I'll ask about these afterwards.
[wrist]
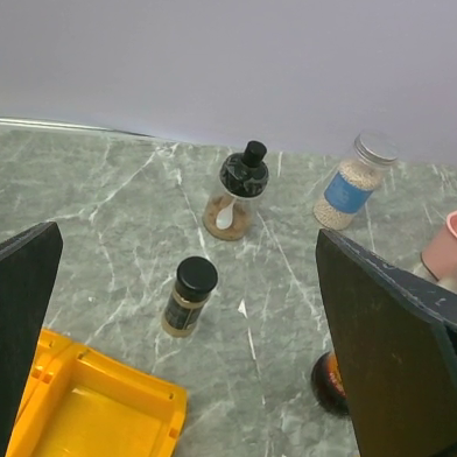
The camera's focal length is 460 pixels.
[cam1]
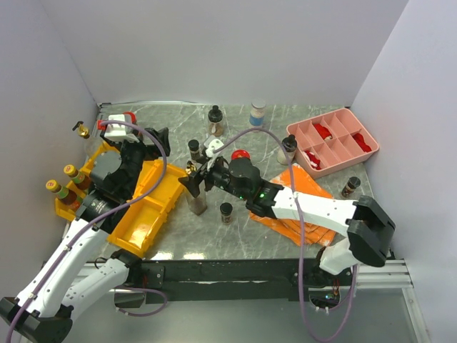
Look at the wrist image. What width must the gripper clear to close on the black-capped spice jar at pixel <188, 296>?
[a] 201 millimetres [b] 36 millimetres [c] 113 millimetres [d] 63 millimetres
b
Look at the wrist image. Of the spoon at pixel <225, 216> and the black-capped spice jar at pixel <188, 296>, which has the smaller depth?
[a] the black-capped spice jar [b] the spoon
a
